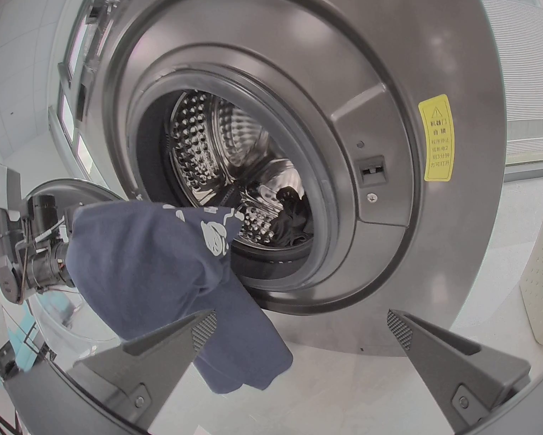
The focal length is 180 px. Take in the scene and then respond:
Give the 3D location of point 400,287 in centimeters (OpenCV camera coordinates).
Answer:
(13.9, 7.8, 16.3)

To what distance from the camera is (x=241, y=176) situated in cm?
55.9

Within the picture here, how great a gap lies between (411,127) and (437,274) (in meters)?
0.144

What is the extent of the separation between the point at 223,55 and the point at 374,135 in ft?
0.420

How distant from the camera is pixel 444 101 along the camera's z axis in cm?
6.5

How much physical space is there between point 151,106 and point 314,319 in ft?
1.298

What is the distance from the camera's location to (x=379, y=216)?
5.29 inches

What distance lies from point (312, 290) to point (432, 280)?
0.157 m

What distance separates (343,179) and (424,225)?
76 mm

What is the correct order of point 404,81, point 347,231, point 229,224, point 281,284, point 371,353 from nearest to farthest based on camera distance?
1. point 404,81
2. point 347,231
3. point 229,224
4. point 281,284
5. point 371,353

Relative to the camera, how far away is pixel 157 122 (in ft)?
0.727

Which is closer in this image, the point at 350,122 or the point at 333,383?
the point at 350,122

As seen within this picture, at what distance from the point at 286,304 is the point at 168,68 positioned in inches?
14.49

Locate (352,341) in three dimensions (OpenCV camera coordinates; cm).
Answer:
(15.9, 25.7, 30.9)

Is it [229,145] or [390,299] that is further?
[229,145]

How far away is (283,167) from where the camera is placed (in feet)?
1.560

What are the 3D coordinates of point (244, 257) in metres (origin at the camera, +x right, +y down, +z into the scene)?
(-0.054, 0.078, 0.362)

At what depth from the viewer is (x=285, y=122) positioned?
124 mm

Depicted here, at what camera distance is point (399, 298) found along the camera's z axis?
17.4cm

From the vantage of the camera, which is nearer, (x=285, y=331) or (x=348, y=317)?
(x=348, y=317)

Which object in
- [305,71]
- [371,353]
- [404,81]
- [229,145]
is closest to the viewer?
[404,81]

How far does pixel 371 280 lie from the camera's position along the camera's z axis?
183 mm

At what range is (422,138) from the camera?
0.275ft
